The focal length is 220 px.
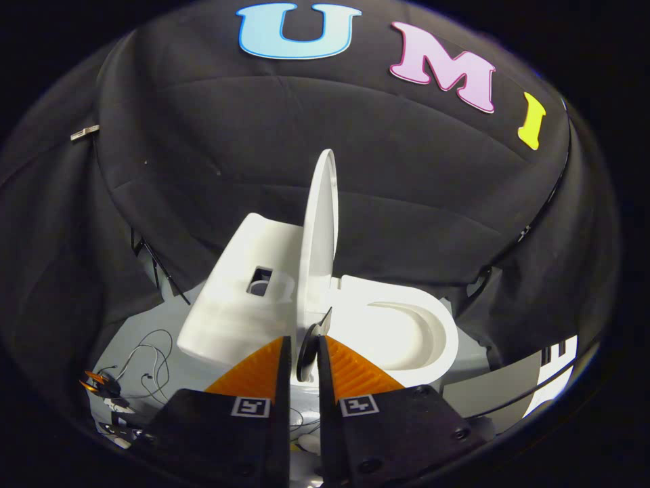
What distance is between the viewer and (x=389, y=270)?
102.9 cm

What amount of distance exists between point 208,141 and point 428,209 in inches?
30.85

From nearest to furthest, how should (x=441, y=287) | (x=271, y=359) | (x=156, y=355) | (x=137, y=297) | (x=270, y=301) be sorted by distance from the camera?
(x=271, y=359), (x=270, y=301), (x=156, y=355), (x=137, y=297), (x=441, y=287)

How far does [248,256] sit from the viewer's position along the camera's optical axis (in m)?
0.449

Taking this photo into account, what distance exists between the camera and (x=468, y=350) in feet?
3.260

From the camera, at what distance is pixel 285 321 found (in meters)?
0.355

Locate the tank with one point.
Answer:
(244, 298)

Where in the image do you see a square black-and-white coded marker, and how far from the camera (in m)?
[250, 406], 0.057 m

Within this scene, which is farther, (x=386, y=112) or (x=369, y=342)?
(x=369, y=342)

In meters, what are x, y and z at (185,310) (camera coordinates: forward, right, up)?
(0.906, -0.693, -0.380)

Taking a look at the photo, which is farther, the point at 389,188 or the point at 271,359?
the point at 389,188

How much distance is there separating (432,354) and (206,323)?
0.656 m

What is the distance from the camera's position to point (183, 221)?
2.475 feet

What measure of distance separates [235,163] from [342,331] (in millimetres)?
635

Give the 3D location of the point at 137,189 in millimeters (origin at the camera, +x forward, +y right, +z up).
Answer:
(559, -658, 237)

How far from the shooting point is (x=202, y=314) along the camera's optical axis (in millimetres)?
310

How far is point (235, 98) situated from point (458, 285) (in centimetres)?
149.4

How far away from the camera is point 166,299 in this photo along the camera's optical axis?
919 mm

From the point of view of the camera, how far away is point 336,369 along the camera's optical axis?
0.096m
